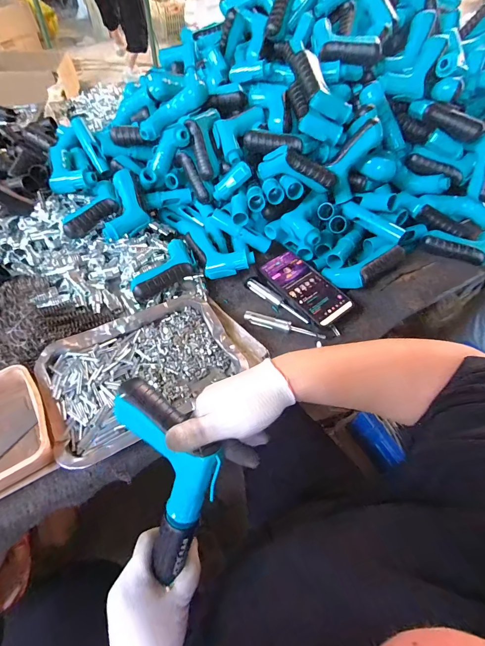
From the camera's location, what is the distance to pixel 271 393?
0.29 metres

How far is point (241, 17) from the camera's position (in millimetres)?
693

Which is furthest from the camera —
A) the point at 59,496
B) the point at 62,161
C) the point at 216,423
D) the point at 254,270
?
the point at 62,161

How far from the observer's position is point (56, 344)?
0.45 meters

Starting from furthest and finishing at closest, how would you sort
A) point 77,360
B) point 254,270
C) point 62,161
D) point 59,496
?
point 62,161 > point 254,270 > point 77,360 > point 59,496

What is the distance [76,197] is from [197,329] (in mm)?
392

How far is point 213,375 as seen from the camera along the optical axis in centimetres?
45.6

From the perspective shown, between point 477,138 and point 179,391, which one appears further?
point 477,138

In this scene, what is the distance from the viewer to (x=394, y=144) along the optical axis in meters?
0.62

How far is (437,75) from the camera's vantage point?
0.61 m

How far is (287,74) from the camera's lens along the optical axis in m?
0.68

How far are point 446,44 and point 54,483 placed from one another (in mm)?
966

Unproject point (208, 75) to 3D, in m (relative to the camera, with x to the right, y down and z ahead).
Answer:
(-0.071, -0.517, 0.669)

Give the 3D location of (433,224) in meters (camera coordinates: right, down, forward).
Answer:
(0.359, -0.185, 0.601)

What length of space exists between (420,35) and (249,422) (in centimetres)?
84.2

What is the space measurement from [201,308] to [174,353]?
0.09 meters

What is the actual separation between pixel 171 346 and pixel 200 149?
1.250 ft

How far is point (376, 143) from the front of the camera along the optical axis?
56.0 cm

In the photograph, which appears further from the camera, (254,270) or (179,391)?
(254,270)

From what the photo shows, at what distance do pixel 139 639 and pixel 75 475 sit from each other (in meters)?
0.17

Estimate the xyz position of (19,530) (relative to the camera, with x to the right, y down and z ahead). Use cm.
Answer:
(-25.5, 23.8, 36.5)

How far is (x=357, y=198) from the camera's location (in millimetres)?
607

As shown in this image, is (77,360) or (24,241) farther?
(24,241)
